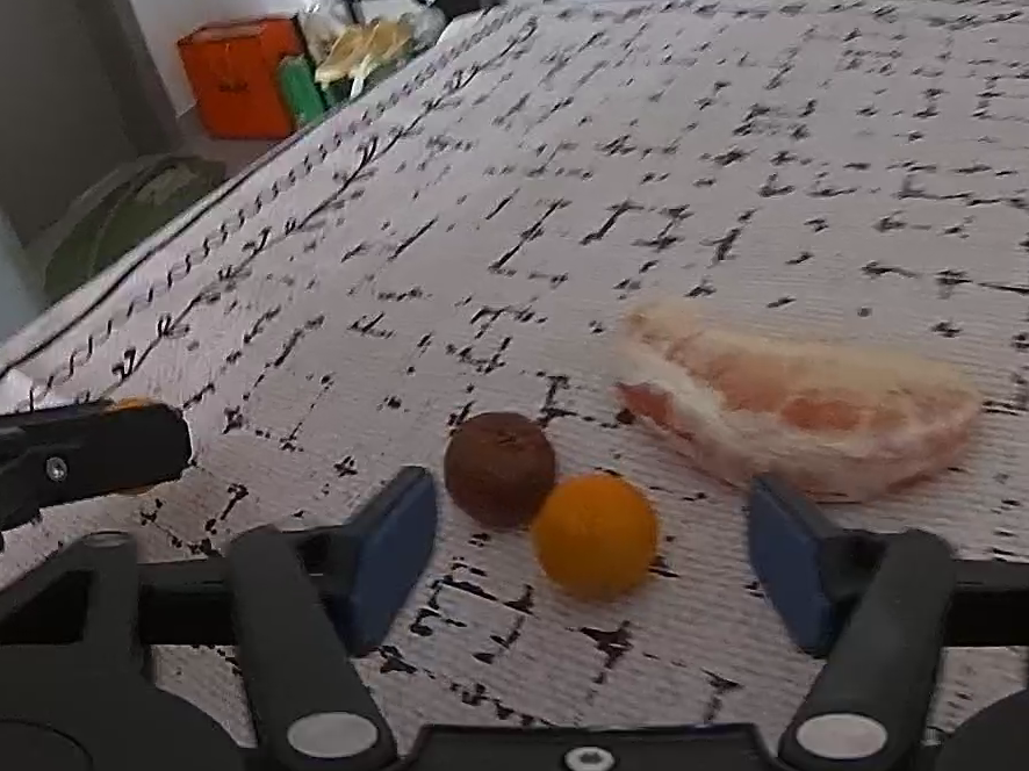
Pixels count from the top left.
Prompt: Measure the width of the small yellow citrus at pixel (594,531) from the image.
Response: Roughly 2.4 cm.

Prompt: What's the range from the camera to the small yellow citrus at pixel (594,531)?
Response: Close to 15.8 cm.

